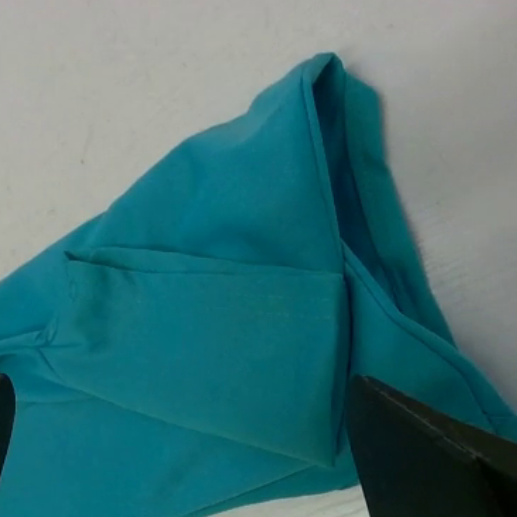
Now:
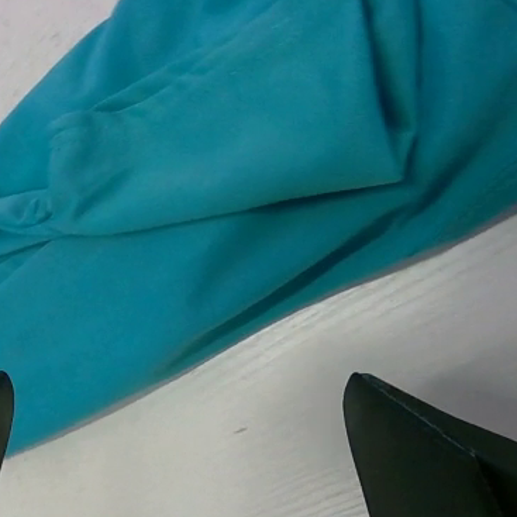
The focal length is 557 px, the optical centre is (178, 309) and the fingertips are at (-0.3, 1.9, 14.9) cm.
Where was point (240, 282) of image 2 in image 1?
[197, 486]
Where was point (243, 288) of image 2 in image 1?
[199, 491]
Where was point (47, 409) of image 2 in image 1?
out of view
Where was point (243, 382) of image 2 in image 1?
out of view
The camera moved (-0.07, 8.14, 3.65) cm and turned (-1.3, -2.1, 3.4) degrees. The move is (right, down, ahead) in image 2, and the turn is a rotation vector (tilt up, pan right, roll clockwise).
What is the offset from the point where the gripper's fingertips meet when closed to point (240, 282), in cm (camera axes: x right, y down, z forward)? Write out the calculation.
Match in image 1: (197, 486)
Lens distortion: small
Without the rotation = (197, 486) rotated by (1.3, 2.1, -3.4) degrees = (227, 471)
Shift in y = 471 − 282 = 189 px
Pixels from centre = 471 − 309 = 162 px
Depth = (focal length × move down − pixels from centre × move ahead) / shift = (557 × 8.14 − 162 × 3.65) / 189 = (4533.98 − 591.3) / 189 = 3942.68 / 189 = 20.9 cm
Right of the camera = (x − centre x) × depth / focal length = (240 − 178) × 20.9 / 557 = 2.3 cm
Down from the camera = (y − centre y) × depth / focal length = (282 − 309) × 20.9 / 557 = -1.0 cm
From the fingertips = (right, down, depth) − fingertips = (2.3, -1.0, 20.9) − (-0.3, 1.9, 14.9) = (2.6, -2.9, 6.0) cm
Would closing now pinch that exact spot? no
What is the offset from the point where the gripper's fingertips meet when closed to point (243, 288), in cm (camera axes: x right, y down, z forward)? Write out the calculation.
Match in image 1: (199, 491)
Lens distortion: small
Without the rotation = (199, 491) rotated by (1.3, 2.1, -3.4) degrees = (230, 475)
Shift in y = 475 − 288 = 187 px
Pixels from centre = 475 − 309 = 166 px
Depth = (focal length × move down − pixels from centre × move ahead) / shift = (557 × 8.14 − 166 × 3.65) / 187 = (4533.98 − 605.9) / 187 = 3928.08 / 187 = 21.0 cm
Right of the camera = (x − centre x) × depth / focal length = (243 − 178) × 21.0 / 557 = 2.5 cm
Down from the camera = (y − centre y) × depth / focal length = (288 − 309) × 21.0 / 557 = -0.8 cm
From the fingertips = (right, down, depth) − fingertips = (2.5, -0.8, 21.0) − (-0.3, 1.9, 14.9) = (2.8, -2.7, 6.1) cm
Would closing now pinch that exact spot? no
